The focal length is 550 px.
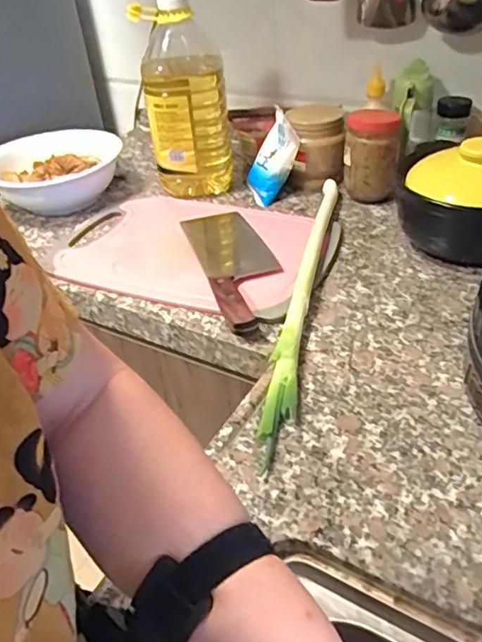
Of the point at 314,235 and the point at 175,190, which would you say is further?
the point at 175,190

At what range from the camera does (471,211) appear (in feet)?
2.267

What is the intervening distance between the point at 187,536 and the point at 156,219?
28.40 inches

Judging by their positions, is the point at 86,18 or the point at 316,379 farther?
the point at 86,18

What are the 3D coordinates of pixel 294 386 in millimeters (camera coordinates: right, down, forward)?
(57, 69, 580)

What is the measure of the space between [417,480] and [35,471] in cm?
35.2

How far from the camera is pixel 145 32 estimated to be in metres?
1.195

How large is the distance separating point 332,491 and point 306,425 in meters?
0.081

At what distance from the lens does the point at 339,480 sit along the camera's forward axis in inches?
19.55

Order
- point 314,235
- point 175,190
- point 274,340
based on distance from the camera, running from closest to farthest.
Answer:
point 274,340, point 314,235, point 175,190

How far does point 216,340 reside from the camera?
672mm

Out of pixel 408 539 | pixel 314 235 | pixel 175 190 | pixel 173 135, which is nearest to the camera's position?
pixel 408 539

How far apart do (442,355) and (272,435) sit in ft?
0.723

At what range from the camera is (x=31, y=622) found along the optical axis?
0.256 metres

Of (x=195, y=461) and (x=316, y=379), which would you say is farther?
(x=316, y=379)

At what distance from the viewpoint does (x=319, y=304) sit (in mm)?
713

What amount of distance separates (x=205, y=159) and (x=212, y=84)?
127 mm

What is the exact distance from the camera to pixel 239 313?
0.653 m

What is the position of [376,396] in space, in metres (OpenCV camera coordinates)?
(0.142, 0.078, 0.574)

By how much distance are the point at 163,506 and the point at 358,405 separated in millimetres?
321

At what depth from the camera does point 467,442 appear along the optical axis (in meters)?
0.518

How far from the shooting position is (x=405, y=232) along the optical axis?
2.576ft

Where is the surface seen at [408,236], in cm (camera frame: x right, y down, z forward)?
(24.1, -12.2, 79.2)
